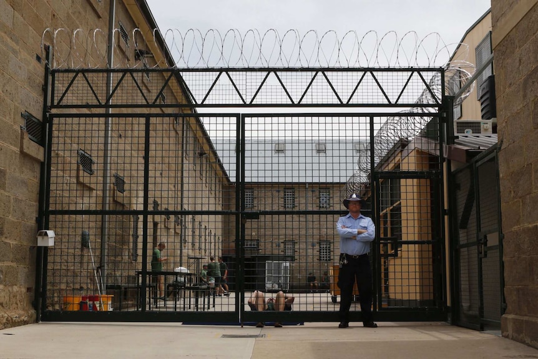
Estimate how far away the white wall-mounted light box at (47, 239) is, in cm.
882.8
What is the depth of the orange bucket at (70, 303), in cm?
1035.2
